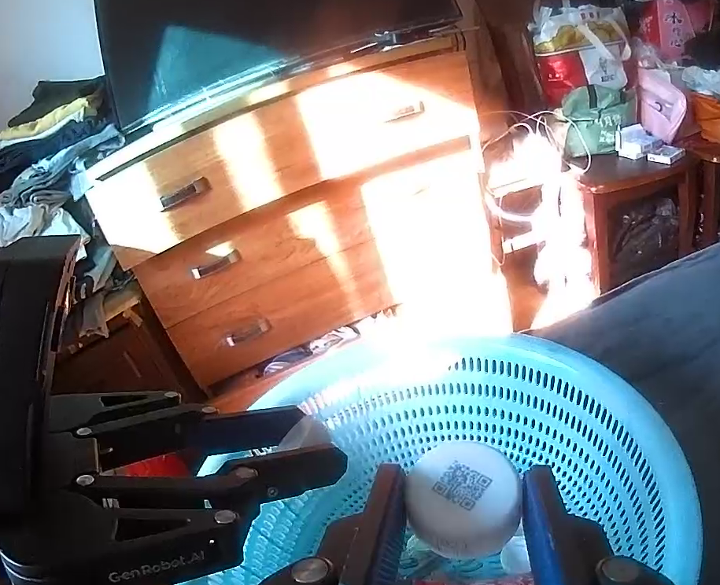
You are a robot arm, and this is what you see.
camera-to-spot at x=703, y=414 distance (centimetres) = 37.3
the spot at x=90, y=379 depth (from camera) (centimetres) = 112.0
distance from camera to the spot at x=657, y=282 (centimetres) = 55.8
